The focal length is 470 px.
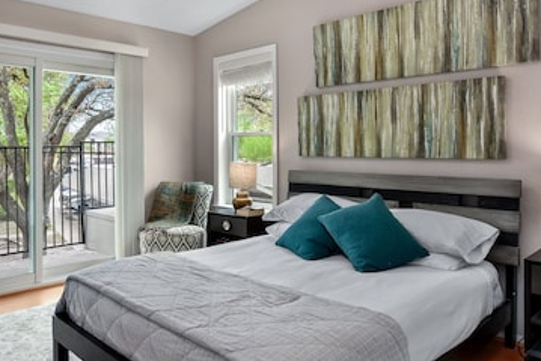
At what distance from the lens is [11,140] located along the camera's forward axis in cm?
367

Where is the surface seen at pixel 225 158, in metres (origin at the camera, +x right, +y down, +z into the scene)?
(-0.48, -0.23, 4.86)

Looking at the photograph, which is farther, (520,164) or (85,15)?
(85,15)

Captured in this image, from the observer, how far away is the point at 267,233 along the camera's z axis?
3.73 m

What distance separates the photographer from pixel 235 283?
2.33 meters

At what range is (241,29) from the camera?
14.9 ft

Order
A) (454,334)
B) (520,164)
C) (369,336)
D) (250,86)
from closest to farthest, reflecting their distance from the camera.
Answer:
(369,336), (454,334), (520,164), (250,86)

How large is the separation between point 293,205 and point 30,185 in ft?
7.33

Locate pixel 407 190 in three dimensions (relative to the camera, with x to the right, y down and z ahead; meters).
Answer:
(0.94, 0.06, 3.51)

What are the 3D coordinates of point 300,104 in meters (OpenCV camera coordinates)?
(0.24, -0.66, 4.09)

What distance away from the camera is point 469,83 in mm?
3256

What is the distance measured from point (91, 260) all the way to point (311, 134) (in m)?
2.41

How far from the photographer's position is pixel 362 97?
12.2ft

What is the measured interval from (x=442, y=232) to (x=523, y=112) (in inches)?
36.2

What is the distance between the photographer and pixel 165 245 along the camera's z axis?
4097mm

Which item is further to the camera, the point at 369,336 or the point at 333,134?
the point at 333,134

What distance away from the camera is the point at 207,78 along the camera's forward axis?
16.1 ft

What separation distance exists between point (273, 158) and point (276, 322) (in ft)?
8.69

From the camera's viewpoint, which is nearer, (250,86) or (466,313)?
(466,313)

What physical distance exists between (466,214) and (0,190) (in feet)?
11.6

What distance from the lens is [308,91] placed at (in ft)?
13.5

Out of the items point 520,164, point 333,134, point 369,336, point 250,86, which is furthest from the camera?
point 250,86

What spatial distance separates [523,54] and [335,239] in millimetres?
1588
